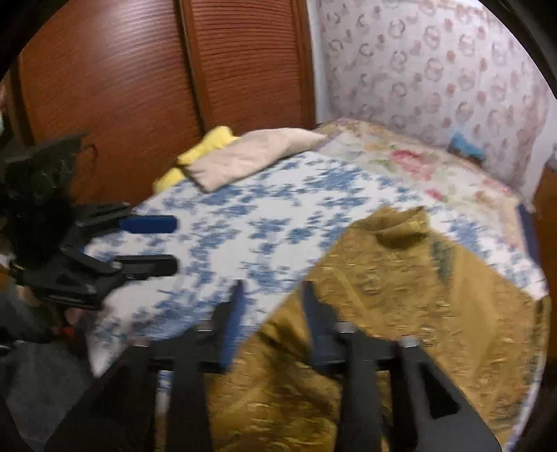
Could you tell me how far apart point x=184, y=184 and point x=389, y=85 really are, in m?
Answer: 1.955
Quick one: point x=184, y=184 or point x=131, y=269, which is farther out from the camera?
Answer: point x=184, y=184
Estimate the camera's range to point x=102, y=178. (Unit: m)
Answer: 0.594
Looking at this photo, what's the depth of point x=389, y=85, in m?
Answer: 1.358
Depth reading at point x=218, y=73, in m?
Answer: 0.701
